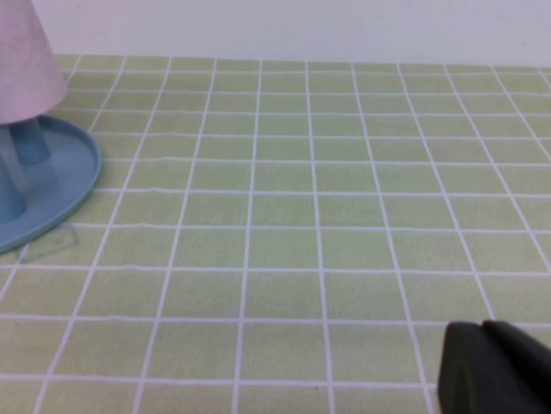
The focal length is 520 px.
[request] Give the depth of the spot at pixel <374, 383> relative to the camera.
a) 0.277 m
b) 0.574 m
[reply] a) 0.277 m
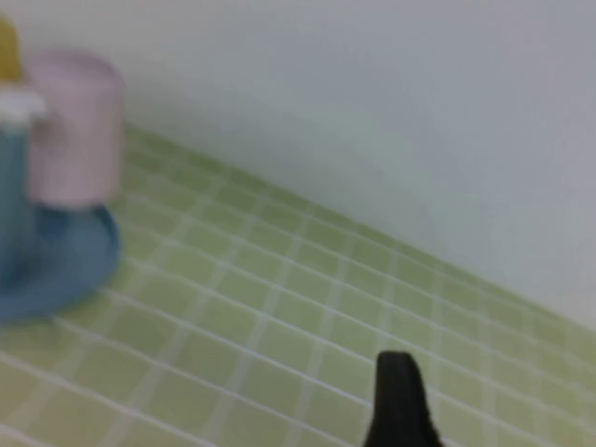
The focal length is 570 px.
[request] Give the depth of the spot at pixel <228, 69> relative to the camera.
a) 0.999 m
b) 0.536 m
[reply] b) 0.536 m
